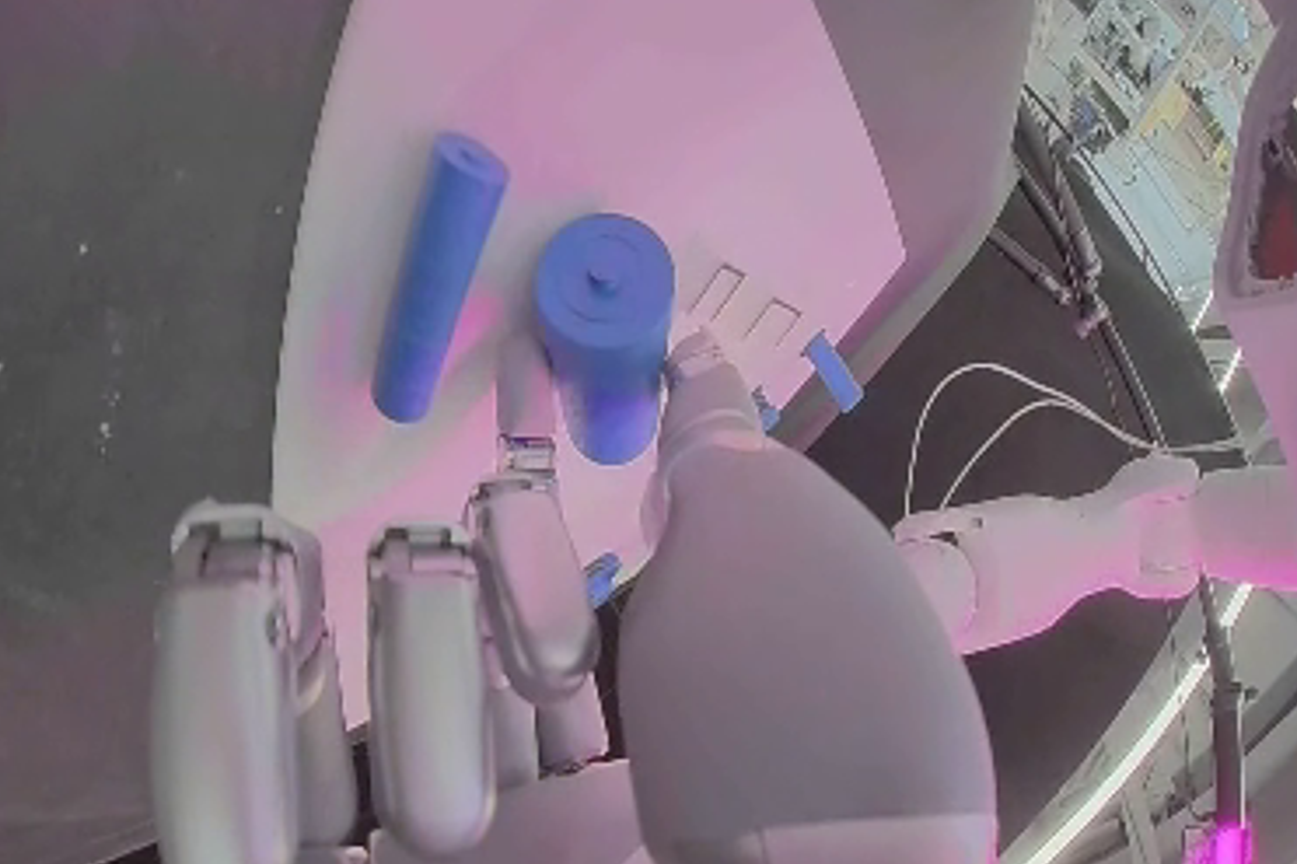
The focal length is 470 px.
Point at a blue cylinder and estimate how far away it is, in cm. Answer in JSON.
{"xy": [463, 187], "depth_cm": 6.9}
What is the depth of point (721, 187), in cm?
13.2
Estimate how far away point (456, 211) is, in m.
0.07
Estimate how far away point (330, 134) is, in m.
0.06
